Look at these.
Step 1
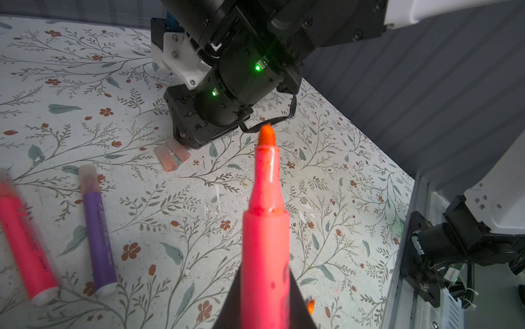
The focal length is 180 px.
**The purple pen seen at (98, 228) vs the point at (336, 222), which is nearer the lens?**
the purple pen seen at (98, 228)

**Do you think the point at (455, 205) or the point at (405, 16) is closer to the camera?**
the point at (405, 16)

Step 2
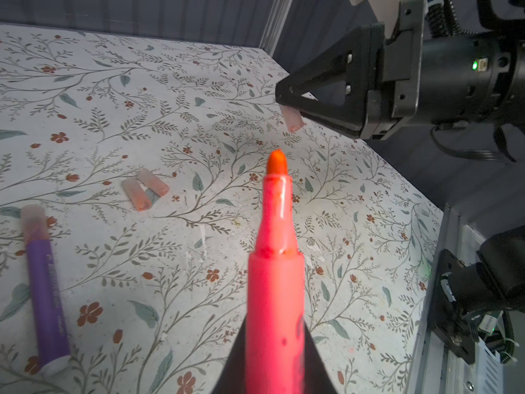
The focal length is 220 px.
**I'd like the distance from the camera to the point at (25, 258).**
19.5 centimeters

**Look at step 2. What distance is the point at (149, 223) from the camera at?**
25.1 centimeters

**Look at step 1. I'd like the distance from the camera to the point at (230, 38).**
15.9 centimeters

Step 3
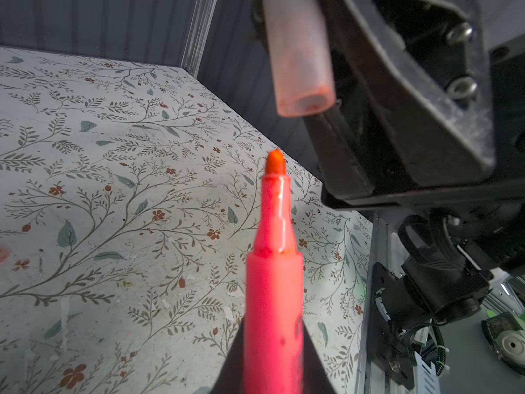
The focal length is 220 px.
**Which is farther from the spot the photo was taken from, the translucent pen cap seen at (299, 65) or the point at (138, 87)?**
the point at (138, 87)

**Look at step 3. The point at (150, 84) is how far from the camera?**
52.5 centimeters

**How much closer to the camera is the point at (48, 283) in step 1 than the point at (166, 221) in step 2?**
11.2 centimeters

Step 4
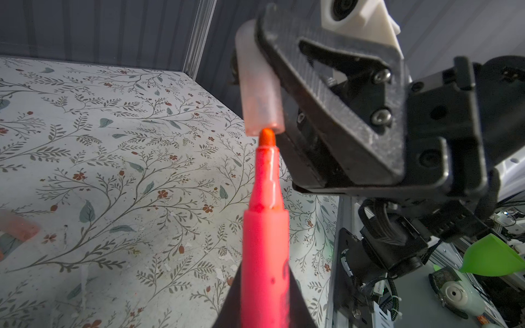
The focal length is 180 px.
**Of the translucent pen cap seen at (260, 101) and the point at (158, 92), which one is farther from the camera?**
the point at (158, 92)

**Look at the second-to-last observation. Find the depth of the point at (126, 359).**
18.8 centimeters

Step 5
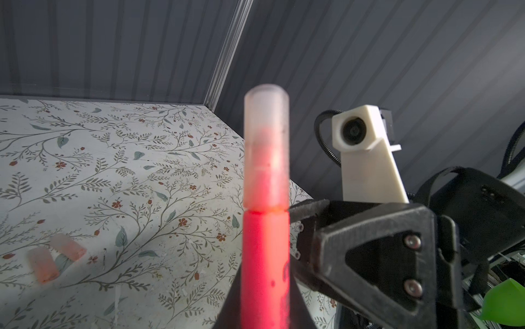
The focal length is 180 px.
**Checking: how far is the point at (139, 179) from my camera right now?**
35.7 centimeters

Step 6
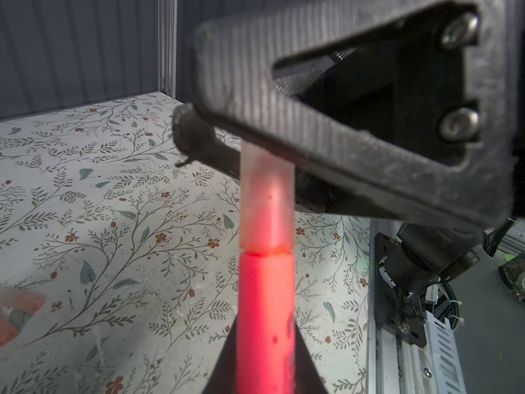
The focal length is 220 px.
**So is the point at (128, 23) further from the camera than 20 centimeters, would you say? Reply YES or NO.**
YES

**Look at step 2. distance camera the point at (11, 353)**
16.1 centimeters

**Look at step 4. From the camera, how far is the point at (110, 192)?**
26.0 centimeters

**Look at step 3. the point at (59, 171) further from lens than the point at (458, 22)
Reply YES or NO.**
YES

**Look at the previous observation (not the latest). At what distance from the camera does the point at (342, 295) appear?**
8.1 centimeters

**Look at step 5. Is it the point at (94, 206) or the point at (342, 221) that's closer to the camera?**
the point at (342, 221)

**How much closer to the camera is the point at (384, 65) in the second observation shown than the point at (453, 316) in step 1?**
17.9 centimeters

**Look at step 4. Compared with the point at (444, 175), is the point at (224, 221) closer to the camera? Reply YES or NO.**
NO

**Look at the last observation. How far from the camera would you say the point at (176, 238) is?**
32.9 centimeters

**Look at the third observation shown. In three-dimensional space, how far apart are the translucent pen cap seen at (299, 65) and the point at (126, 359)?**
24.0 centimeters

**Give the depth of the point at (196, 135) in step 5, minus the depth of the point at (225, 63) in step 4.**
-11.2 centimeters

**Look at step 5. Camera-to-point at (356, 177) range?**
15.3 centimeters

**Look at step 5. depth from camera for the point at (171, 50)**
57.9 centimeters

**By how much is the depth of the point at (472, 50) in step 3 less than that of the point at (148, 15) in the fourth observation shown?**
45.9 centimeters

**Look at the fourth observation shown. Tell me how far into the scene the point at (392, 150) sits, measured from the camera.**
7.8 centimeters

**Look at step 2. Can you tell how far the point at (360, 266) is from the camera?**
33.0 centimeters

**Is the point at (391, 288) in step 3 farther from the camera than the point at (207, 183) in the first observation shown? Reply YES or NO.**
YES

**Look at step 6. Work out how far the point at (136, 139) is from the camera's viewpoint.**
48.1 centimeters

